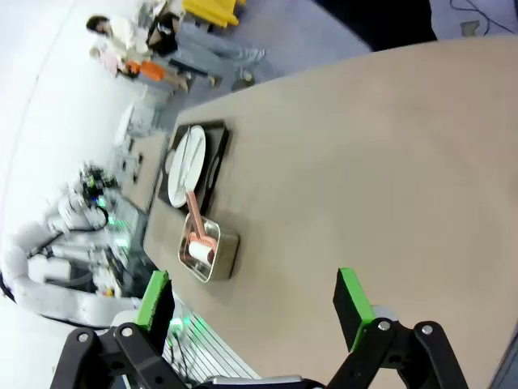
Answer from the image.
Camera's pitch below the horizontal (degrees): 36 deg
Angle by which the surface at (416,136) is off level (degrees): 0 deg
